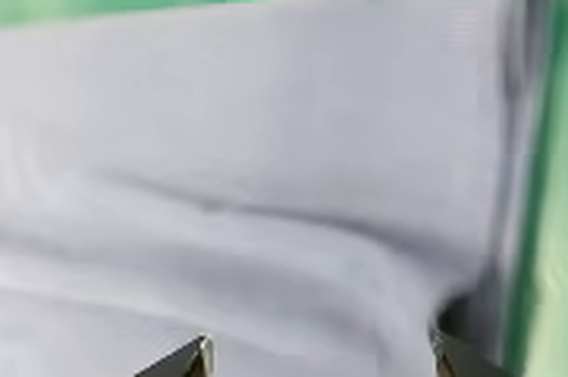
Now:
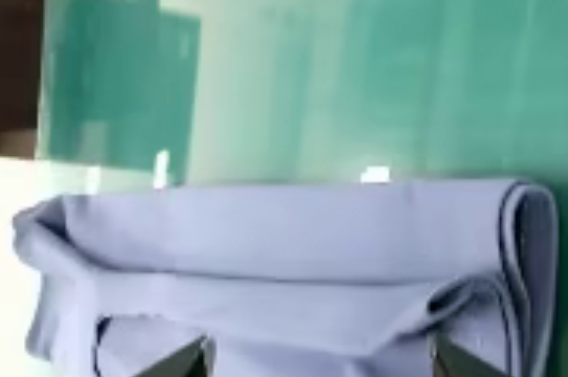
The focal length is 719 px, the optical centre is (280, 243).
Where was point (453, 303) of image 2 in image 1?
moved
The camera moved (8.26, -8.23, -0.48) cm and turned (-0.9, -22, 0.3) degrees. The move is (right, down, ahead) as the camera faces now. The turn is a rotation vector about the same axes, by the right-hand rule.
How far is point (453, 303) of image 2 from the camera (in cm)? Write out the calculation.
In image 1: it moved, so can't triangulate
Estimated depth ≈ 25.6 cm
